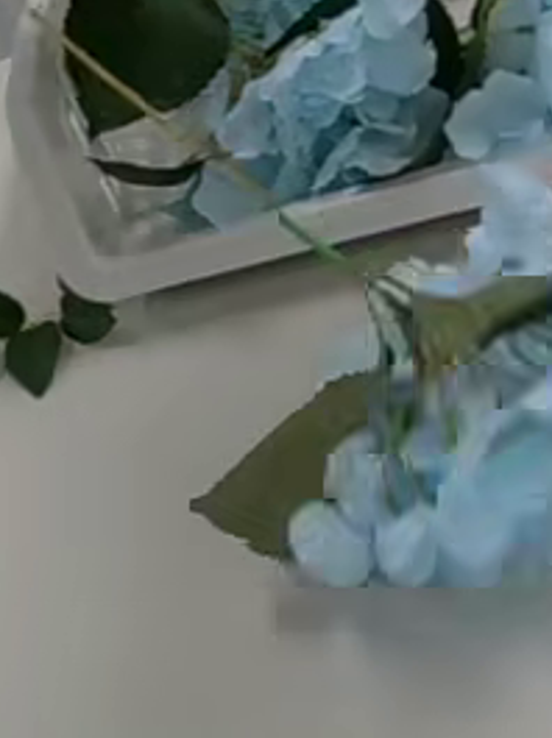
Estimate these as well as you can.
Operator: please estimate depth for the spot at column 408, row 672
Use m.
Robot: ~0.378 meters.
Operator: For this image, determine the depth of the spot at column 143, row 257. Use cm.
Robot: ~55.1 centimeters.
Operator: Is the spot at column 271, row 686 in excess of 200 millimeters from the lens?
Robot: Yes.
